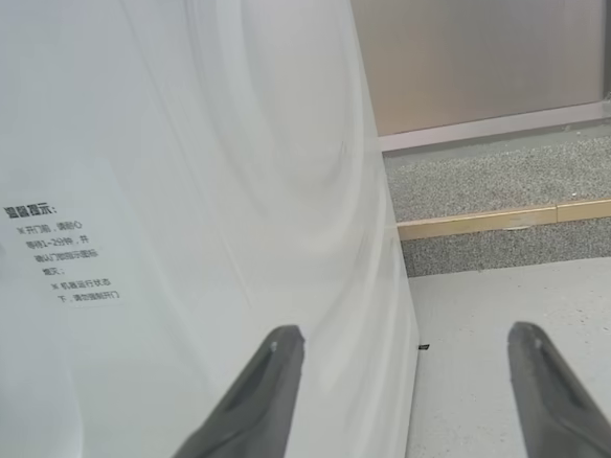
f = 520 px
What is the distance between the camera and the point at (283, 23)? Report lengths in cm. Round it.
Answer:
approx. 38 centimeters
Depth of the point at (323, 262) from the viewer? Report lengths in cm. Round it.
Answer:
approx. 41 centimeters
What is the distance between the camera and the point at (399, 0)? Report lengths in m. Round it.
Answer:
approx. 1.04 meters
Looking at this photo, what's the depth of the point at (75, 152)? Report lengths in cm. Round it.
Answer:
approx. 21 centimeters
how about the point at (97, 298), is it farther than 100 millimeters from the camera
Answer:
yes
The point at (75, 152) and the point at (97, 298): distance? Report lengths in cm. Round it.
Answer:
approx. 7 centimeters
